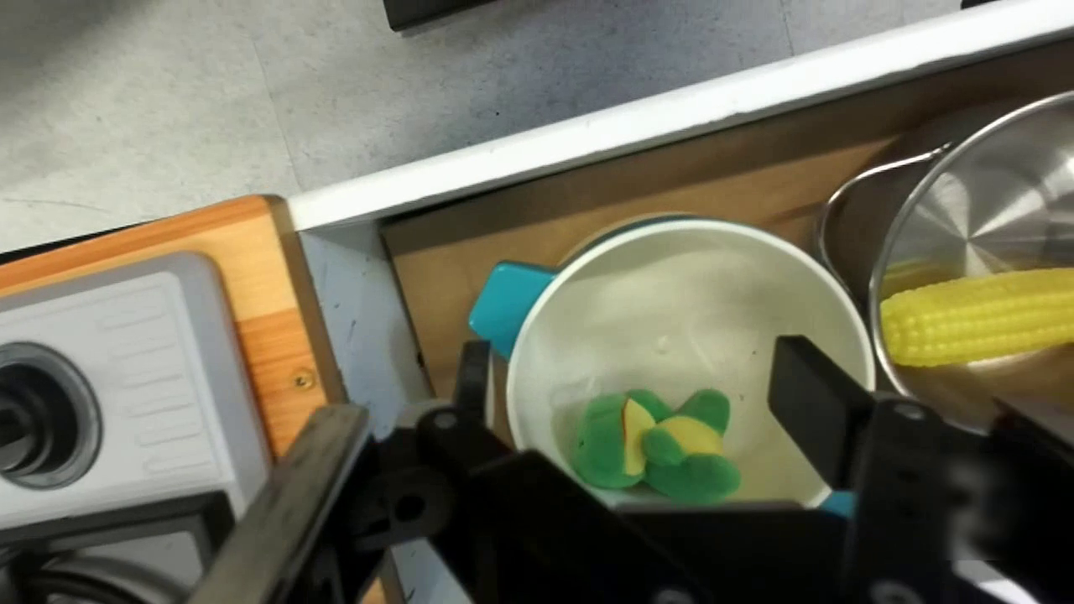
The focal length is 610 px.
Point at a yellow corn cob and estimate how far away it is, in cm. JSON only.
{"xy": [981, 319], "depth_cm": 22.6}
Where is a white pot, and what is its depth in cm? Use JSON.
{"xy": [672, 294], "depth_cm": 24.5}
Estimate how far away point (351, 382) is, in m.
0.22
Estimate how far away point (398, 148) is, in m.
0.76
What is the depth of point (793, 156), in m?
0.25
